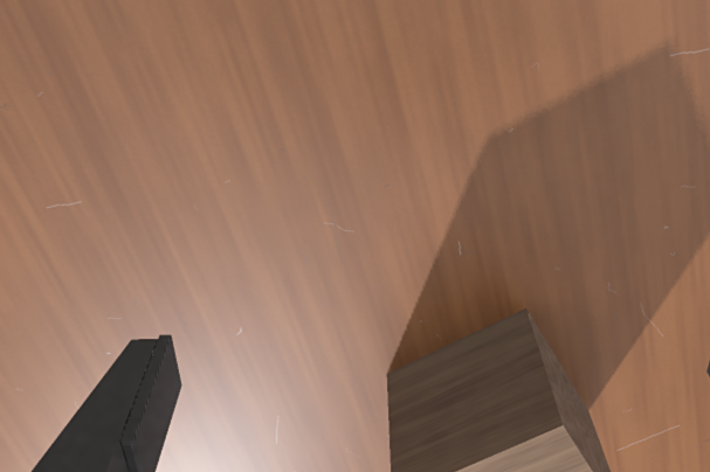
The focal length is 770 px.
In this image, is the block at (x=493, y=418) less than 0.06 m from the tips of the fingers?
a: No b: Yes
a
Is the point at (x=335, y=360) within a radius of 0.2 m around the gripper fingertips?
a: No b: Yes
b
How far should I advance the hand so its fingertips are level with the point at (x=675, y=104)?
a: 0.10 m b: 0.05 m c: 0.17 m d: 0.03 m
a
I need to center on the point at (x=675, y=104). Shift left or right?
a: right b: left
a
